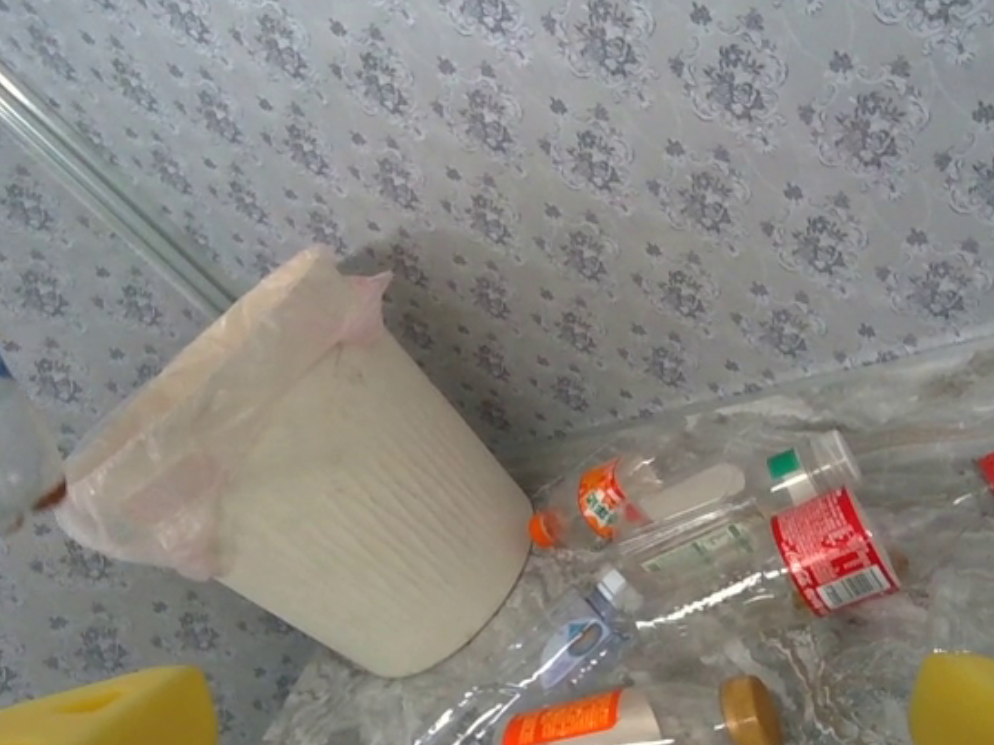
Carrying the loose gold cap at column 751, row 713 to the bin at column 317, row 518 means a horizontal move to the left in the frame.
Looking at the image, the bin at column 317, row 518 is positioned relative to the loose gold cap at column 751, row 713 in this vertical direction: up.
